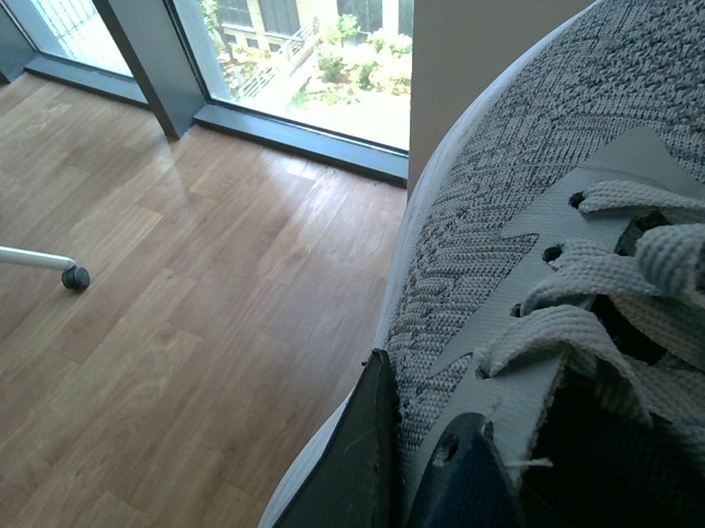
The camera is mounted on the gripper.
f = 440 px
Of the two, the caster at 76,278 and the spot at 194,183, which is closest to the camera?

caster at 76,278

Looking at this photo, what's the depth of the spot at 403,455 (inches)? Leave out the unit.

2.9

I'd like the distance from the camera to the spot at 500,124. In inches, please. Leave out the unit.

4.6

What is the distance between the camera and the spot at 318,473 (inches)? Leave out the unit.

2.5

depth check: the spot at 156,200 vs the spot at 614,230, which is farther

spot at 156,200

Let me know the depth of the spot at 544,349. In inches, please. Leave out the unit.

2.8

